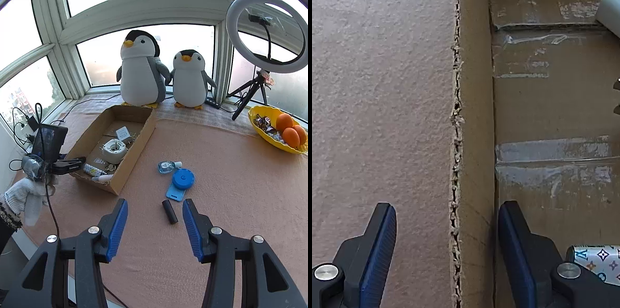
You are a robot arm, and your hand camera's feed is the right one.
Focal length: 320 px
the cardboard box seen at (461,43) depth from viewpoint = 9.8 centimeters
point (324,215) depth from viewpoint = 14.2 centimeters
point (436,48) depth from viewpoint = 17.6 centimeters
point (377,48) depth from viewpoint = 17.9 centimeters
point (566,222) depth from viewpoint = 12.9 centimeters
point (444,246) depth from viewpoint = 13.4 centimeters
